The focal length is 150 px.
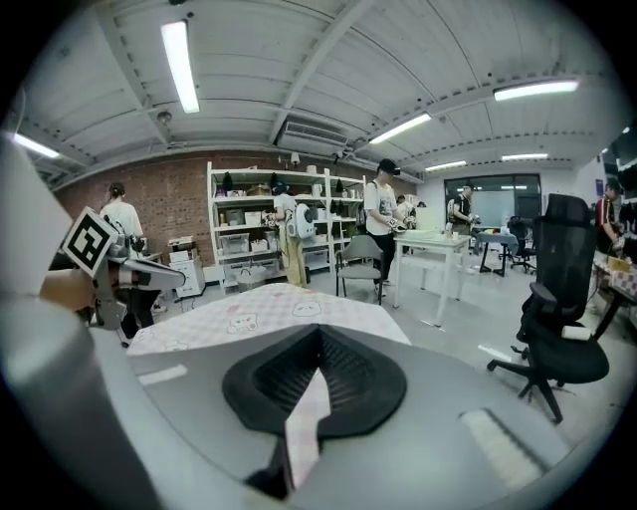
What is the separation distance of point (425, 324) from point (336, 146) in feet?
10.929

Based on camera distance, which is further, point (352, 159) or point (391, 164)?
point (352, 159)

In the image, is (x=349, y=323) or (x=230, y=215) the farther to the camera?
(x=230, y=215)

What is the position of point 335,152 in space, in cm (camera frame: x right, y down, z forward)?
(30.5, -217.8, 300.5)

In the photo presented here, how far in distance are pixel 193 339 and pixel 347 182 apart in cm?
331.0

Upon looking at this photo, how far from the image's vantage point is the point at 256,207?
8.290 feet

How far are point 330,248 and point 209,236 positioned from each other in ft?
7.421

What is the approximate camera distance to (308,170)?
255.7 centimetres

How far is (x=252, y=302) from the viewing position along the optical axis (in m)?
0.444

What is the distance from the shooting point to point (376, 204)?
1.570m

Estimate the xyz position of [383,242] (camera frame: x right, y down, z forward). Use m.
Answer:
(0.720, -0.091, 1.684)

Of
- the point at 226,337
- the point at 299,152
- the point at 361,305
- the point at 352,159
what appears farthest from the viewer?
the point at 352,159

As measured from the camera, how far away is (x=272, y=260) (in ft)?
7.636

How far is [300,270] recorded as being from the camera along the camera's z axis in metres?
2.028

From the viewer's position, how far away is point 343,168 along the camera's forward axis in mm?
3696

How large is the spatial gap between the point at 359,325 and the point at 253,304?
1.060 feet

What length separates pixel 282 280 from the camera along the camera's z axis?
7.945ft
